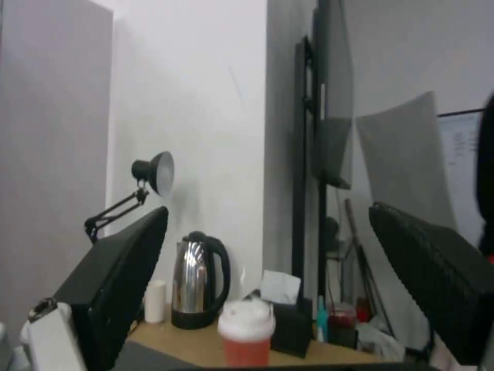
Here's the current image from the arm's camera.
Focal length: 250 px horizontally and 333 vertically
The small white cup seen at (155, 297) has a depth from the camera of 0.836 meters.
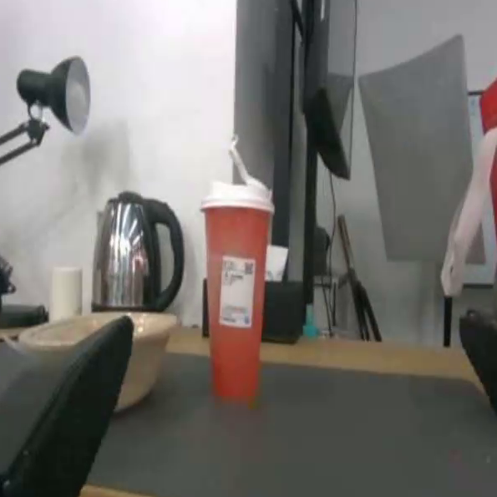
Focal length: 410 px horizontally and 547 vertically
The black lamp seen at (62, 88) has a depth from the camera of 0.826 meters.
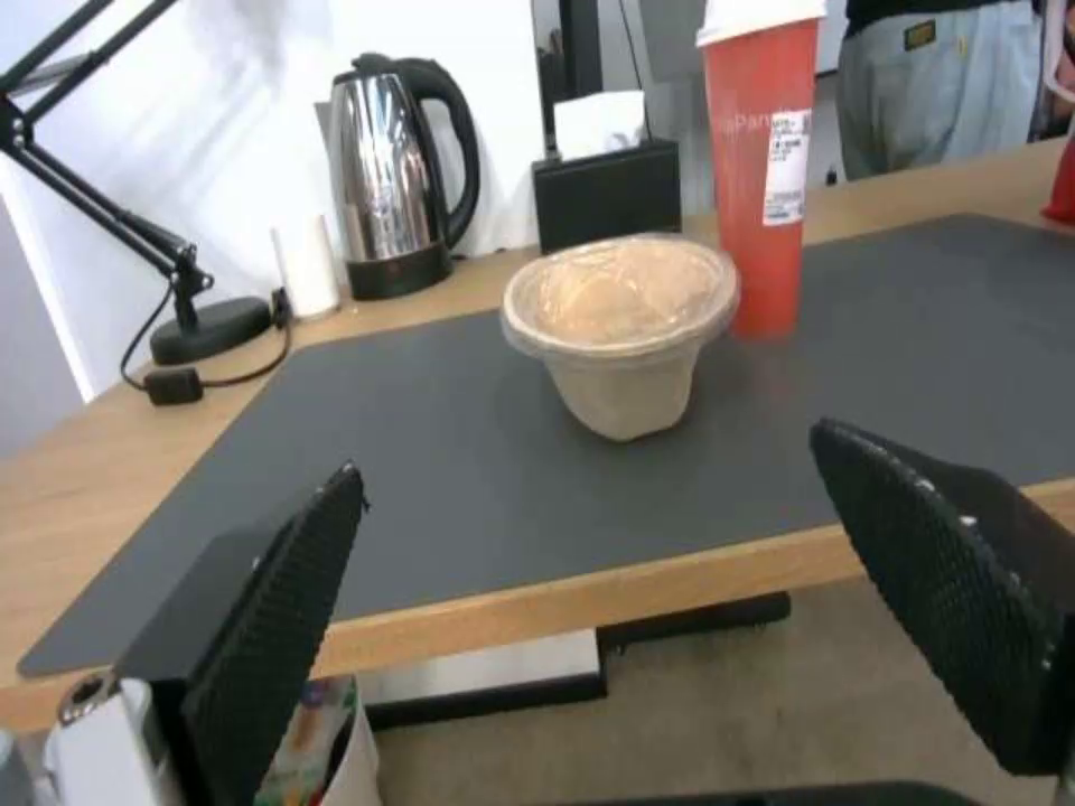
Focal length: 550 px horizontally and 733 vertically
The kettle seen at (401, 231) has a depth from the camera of 0.740 meters.
